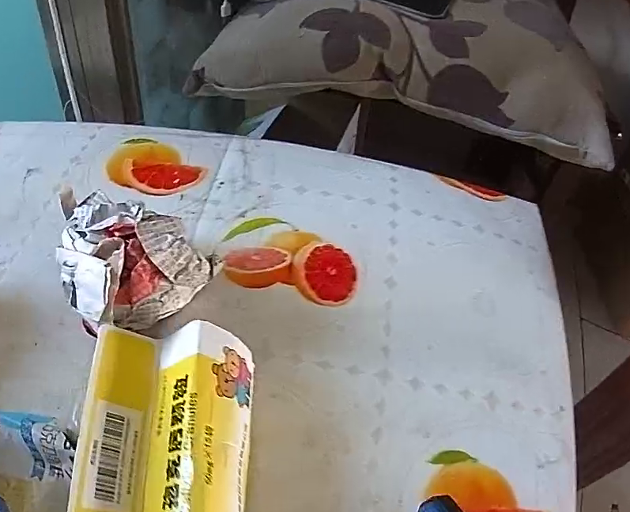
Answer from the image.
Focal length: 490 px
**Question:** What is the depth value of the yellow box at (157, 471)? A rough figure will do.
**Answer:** 17 cm

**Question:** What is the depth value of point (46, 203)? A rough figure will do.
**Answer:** 29 cm

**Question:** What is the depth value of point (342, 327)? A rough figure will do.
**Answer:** 26 cm

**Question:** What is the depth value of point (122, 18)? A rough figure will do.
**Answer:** 36 cm

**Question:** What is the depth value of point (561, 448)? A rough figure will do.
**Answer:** 23 cm

